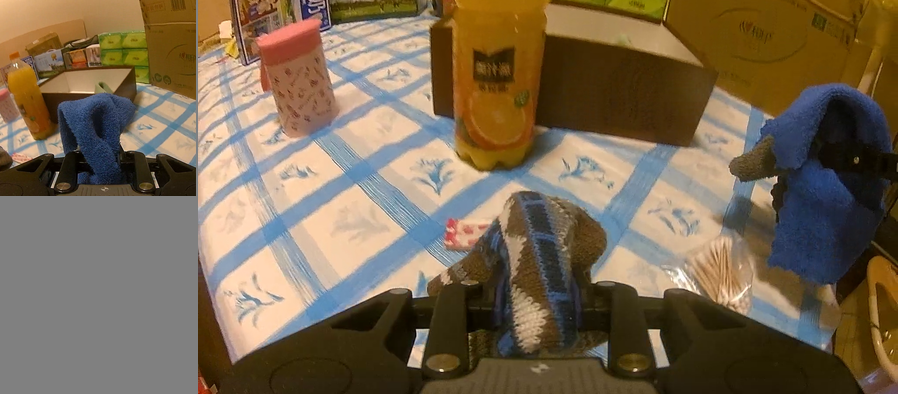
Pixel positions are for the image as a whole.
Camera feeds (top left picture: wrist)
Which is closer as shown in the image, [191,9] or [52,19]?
[191,9]

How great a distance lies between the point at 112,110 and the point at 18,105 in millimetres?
349

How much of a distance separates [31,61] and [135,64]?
2.652 ft

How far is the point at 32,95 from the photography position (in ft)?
1.186

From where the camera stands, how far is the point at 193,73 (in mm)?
394

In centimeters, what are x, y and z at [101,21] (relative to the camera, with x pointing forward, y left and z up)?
(155.3, -3.6, 94.7)

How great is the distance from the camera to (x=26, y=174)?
6.3 cm

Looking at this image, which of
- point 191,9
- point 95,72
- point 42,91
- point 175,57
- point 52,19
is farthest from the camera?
point 52,19

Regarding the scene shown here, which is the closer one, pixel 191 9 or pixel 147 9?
pixel 191 9

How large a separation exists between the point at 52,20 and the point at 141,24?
124.9cm

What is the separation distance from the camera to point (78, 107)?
3.92 inches

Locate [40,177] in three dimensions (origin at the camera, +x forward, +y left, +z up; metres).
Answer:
(0.066, 0.034, -0.044)

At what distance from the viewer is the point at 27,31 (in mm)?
1559

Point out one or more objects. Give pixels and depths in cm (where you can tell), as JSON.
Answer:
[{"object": "open brown box", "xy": [89, 87], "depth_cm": 63.5}, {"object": "blue fleecy sock", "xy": [95, 121]}]

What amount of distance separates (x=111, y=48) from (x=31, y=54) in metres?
1.227

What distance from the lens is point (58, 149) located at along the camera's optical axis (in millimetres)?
349

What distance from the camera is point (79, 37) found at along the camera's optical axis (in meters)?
1.923

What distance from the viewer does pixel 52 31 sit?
1696mm
